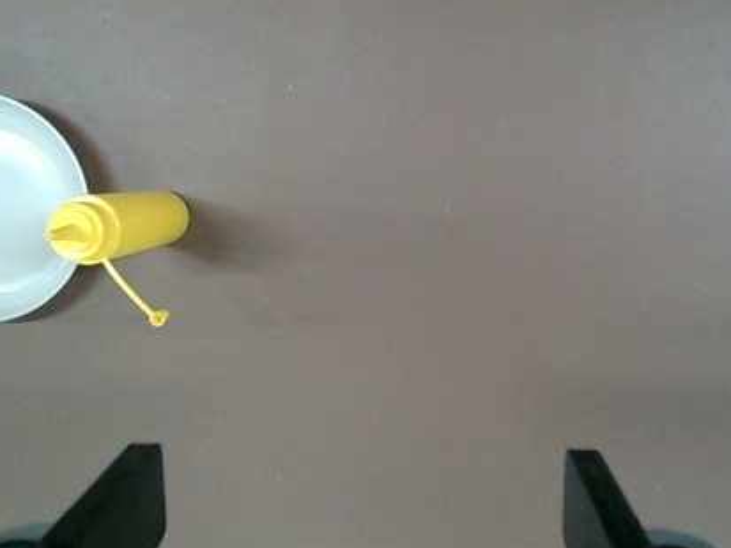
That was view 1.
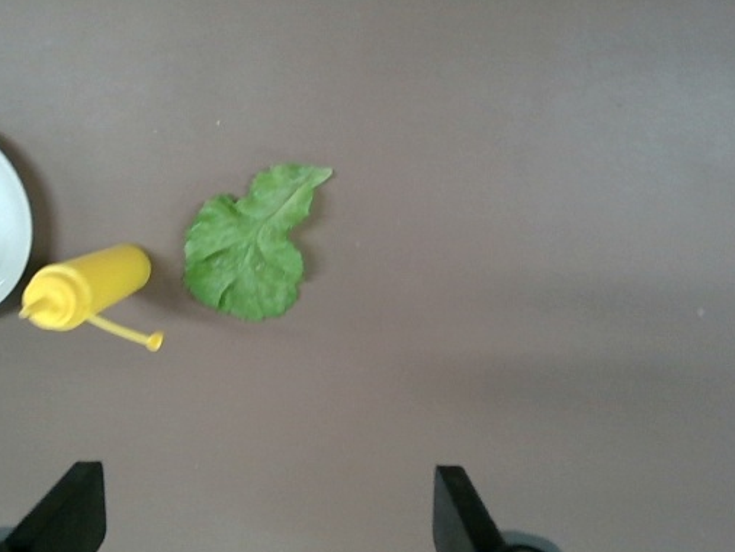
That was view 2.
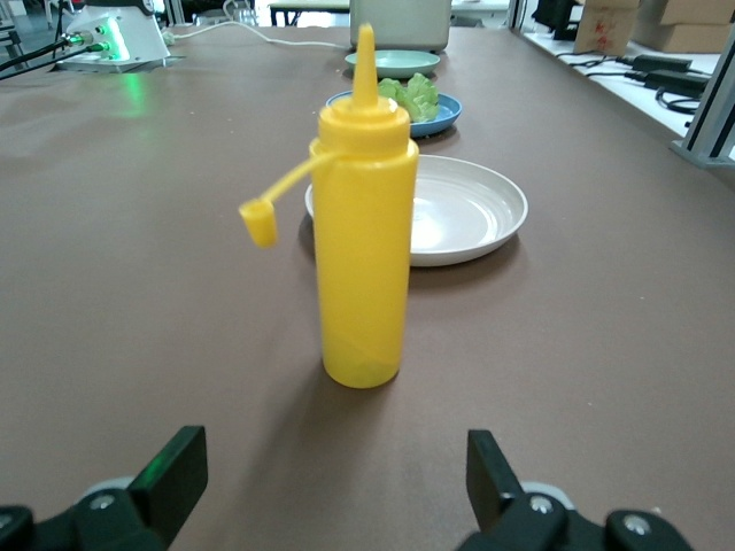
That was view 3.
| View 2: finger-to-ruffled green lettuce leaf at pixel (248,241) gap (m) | 0.372 |
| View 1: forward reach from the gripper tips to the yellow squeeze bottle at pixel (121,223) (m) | 0.308 |
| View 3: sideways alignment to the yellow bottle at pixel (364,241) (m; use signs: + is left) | -0.009 |
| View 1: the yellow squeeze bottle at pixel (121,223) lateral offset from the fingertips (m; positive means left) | 0.187 |
